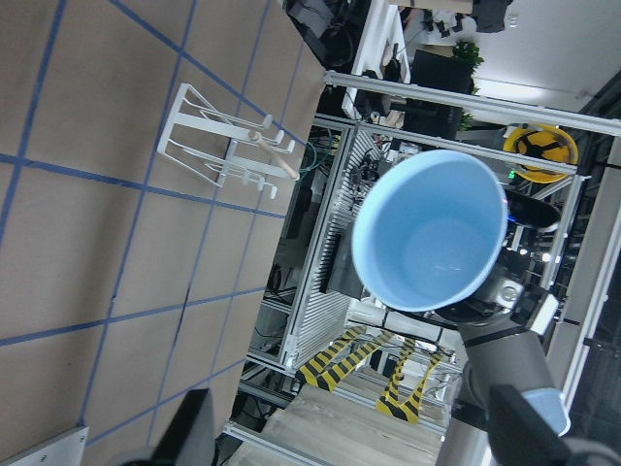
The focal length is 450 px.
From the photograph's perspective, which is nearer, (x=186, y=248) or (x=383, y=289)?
(x=383, y=289)

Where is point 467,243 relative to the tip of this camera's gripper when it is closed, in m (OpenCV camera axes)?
(0.074, -0.053, 0.092)

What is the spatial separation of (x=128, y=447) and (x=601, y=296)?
4.151ft

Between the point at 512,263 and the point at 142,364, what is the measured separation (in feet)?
2.629

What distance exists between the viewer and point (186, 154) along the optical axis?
0.859m

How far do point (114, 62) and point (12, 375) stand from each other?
1.502 feet

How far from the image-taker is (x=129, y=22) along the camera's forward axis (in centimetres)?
64.2

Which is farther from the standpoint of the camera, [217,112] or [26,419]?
[217,112]

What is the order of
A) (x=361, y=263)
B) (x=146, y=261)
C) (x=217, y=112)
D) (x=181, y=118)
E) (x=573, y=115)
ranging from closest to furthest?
(x=361, y=263) → (x=181, y=118) → (x=146, y=261) → (x=217, y=112) → (x=573, y=115)

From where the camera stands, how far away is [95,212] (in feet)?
2.236

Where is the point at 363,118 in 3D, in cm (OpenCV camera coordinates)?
(24.0, -55.4, 215.3)

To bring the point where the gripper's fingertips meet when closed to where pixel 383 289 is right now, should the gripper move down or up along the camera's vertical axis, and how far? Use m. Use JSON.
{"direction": "up", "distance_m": 0.027}

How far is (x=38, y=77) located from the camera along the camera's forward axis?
53.6cm

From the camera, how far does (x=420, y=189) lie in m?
0.244

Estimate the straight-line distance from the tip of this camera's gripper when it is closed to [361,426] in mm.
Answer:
2176

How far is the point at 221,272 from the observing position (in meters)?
1.132

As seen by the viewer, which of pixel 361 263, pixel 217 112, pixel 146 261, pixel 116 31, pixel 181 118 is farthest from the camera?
pixel 217 112

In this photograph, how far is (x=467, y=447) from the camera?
1.721ft

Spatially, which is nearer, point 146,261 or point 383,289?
point 383,289

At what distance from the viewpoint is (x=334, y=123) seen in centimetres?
203.8

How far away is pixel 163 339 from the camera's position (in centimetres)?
95.9

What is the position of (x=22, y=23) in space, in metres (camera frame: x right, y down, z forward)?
(-0.325, -0.236, 0.500)

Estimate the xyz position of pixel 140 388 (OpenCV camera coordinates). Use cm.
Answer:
(-35.6, 31.7, 92.5)

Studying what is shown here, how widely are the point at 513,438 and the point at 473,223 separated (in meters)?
0.135

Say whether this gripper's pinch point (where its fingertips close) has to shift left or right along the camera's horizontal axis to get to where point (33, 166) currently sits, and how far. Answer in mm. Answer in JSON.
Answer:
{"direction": "left", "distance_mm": 363}

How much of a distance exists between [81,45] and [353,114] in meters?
1.584

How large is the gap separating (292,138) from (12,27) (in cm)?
87.0
